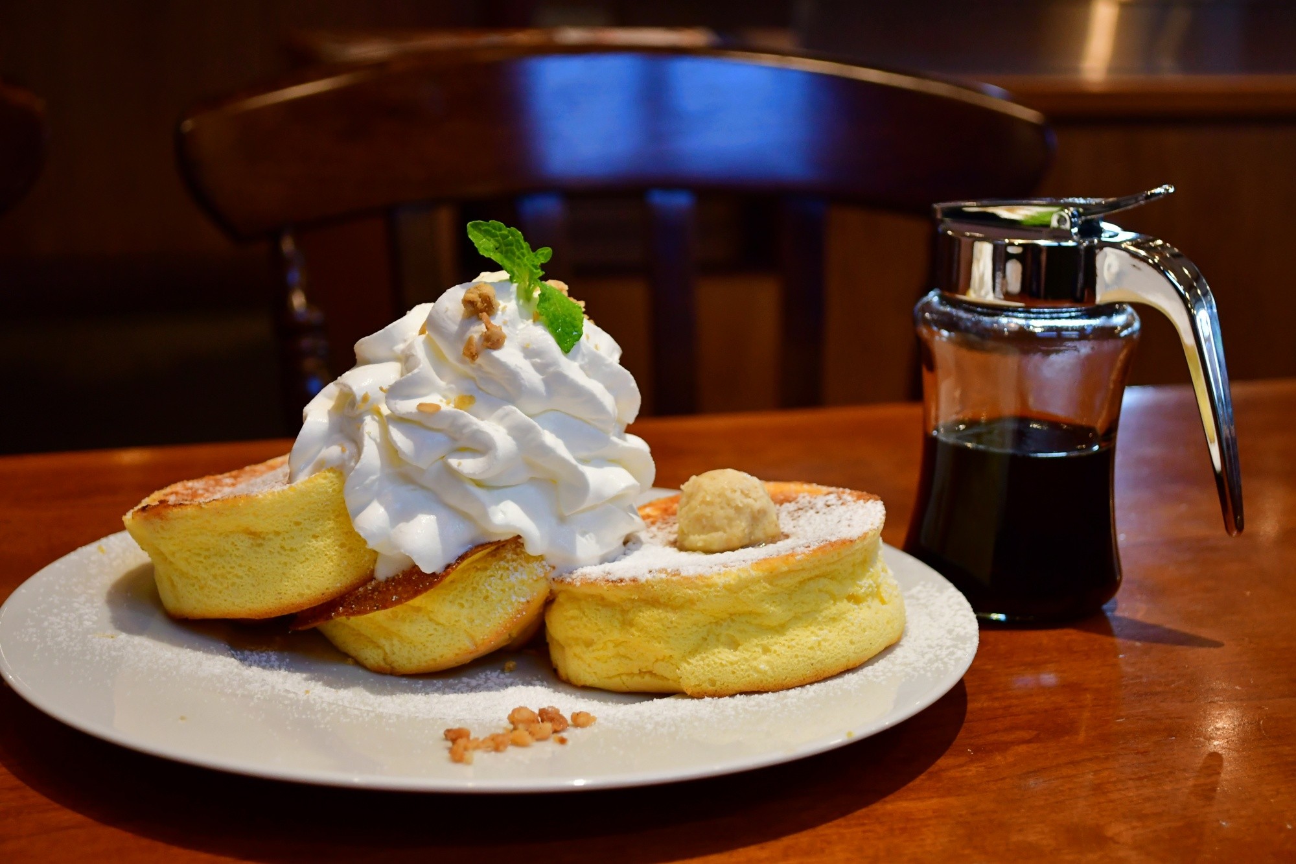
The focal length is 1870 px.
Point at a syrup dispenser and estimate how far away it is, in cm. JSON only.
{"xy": [1044, 396], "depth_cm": 57.5}
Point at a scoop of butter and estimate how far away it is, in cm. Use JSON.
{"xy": [724, 513], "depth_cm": 53.6}
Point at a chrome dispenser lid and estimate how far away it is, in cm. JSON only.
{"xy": [1094, 277], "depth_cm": 55.0}
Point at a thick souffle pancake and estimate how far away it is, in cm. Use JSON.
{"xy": [733, 602], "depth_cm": 50.8}
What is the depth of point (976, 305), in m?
0.573
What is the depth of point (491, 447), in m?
0.529
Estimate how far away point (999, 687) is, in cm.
51.9
